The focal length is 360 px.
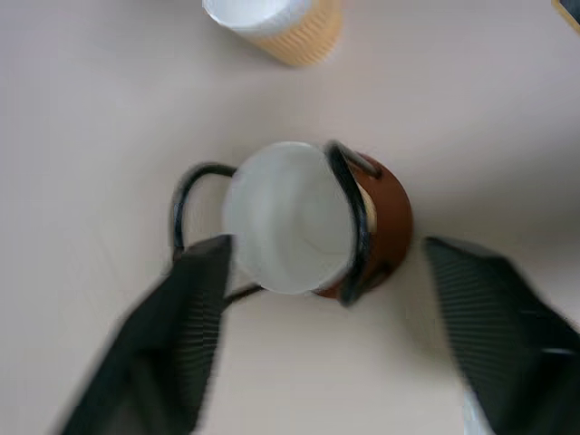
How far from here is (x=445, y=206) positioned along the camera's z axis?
0.744 ft

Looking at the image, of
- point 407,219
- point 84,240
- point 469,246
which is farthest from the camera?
point 84,240

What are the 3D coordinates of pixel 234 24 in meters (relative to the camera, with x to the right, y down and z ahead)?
(-0.031, -0.107, 0.196)

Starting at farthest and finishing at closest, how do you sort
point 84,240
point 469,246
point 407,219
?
point 84,240 > point 407,219 > point 469,246

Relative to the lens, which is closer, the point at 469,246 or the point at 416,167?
the point at 469,246

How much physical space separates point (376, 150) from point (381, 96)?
3.7 cm

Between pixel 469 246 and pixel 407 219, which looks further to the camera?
pixel 407 219

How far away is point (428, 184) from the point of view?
0.757 ft

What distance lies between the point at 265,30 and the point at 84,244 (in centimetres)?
28.1

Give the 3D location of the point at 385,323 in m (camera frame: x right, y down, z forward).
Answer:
(0.064, 0.071, 0.239)

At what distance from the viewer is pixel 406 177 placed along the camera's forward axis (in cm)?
23.6

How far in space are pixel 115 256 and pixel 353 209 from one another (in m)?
0.282

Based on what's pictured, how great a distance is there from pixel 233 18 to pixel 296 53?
0.184ft

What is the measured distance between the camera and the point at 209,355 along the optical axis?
86 mm

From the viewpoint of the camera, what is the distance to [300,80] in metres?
0.264

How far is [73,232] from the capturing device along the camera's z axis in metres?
0.363

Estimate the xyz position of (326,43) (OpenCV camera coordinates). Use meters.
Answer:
(0.025, -0.120, 0.245)

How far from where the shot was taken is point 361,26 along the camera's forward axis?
24.7cm

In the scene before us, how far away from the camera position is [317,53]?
0.812ft

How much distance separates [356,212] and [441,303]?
0.048m

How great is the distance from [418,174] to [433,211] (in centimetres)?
2.6

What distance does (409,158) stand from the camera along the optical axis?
0.235 m

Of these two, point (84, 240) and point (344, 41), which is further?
point (84, 240)
